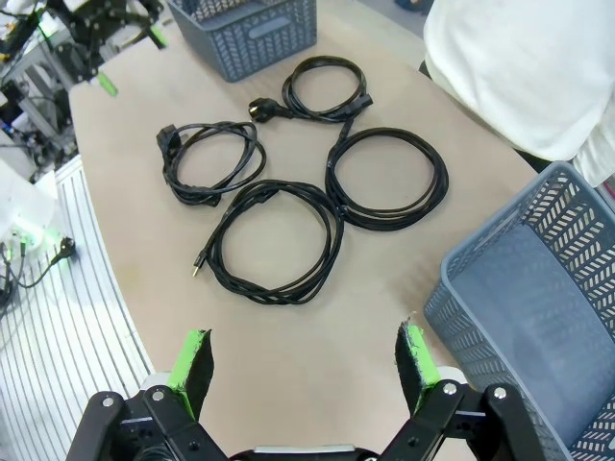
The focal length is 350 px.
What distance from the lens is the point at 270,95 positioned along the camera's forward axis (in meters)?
0.556

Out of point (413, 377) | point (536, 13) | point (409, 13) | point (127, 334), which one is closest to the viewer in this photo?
point (413, 377)

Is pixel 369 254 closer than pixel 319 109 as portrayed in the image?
Yes

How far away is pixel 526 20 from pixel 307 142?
0.365 meters

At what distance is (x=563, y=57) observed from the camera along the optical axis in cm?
31.4

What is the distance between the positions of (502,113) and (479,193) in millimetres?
138

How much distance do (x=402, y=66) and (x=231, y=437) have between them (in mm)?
633

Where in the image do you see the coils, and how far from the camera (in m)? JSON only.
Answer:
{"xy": [213, 187], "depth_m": 0.465}

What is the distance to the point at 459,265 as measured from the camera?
13.34 inches

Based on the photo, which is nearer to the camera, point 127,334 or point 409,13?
point 127,334

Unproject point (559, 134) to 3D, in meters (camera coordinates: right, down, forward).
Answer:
(0.376, -0.154, 0.404)

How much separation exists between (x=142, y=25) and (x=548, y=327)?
0.634 meters

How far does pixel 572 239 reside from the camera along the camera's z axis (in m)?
0.342

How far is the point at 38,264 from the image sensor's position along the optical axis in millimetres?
627

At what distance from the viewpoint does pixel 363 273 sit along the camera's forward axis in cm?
41.1

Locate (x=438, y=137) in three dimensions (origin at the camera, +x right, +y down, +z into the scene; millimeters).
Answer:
(199, -152, 485)

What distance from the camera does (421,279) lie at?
1.313 ft

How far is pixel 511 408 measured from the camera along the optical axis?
0.082 m
